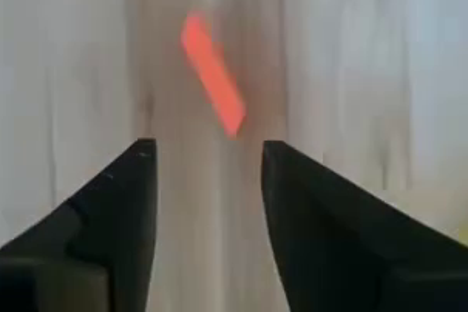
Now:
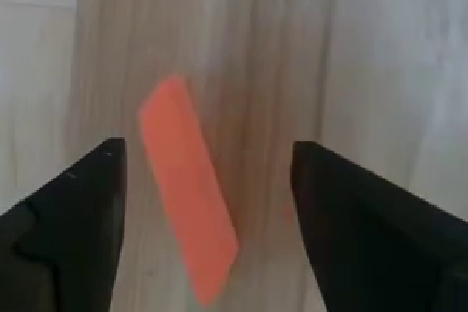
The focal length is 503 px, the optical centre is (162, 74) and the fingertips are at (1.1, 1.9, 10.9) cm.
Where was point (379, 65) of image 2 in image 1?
[312, 1]
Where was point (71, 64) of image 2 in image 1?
[127, 18]
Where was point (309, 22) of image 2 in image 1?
out of view
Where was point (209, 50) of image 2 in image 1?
out of view
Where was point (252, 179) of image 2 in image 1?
[249, 75]
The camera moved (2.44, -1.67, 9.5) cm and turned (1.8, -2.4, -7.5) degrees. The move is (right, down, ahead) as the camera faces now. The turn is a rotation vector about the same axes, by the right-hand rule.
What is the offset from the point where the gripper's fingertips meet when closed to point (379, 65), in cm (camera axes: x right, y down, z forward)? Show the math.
Same point in image 1: (312, 1)
Lens distortion: small
Without the rotation = (312, 1) rotated by (-1.8, 2.4, 7.5) degrees = (342, 38)
Parallax in x = 342 − 379 = -37 px
Pixels from centre = 342 − 162 = 180 px
Depth = (focal length × move right − pixels from centre × move ahead) ÷ parallax = (503 × 2.44 − 180 × 9.5) ÷ (-37) = (1227.32 − 1710) ÷ (-37) = -482.68 ÷ (-37) = 13.0 cm
Right of the camera = (x − centre x) × depth ÷ focal length = (379 − 162) × 13.0 ÷ 503 = 5.6 cm
Down from the camera = (y − centre y) × depth ÷ focal length = (65 − 74) × 13.0 ÷ 503 = -0.2 cm
Offset = (right, down, depth) − fingertips = (5.6, -0.2, 13.0) − (1.1, 1.9, 10.9) = (4.5, -2.1, 2.1) cm
Between the fingers? no
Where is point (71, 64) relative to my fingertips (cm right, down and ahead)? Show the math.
Same point in image 1: (127, 18)
Lens distortion: small
Without the rotation = (127, 18) rotated by (-1.8, 2.4, 7.5) degrees = (155, 31)
Parallax in x = 155 − 71 = 84 px
Pixels from centre = 155 − 162 = -7 px
Depth = (focal length × move right − pixels from centre × move ahead) ÷ parallax = (503 × 2.44 − (-7) × 9.5) ÷ 84 = (1227.32 − (-66.5)) ÷ 84 = 1293.82 ÷ 84 = 15.4 cm
Right of the camera = (x − centre x) × depth ÷ focal length = (71 − 162) × 15.4 ÷ 503 = -2.8 cm
Down from the camera = (y − centre y) × depth ÷ focal length = (64 − 74) × 15.4 ÷ 503 = -0.3 cm
Offset = (right, down, depth) − fingertips = (-2.8, -0.3, 15.4) − (1.1, 1.9, 10.9) = (-3.9, -2.2, 4.5) cm
Between the fingers? no
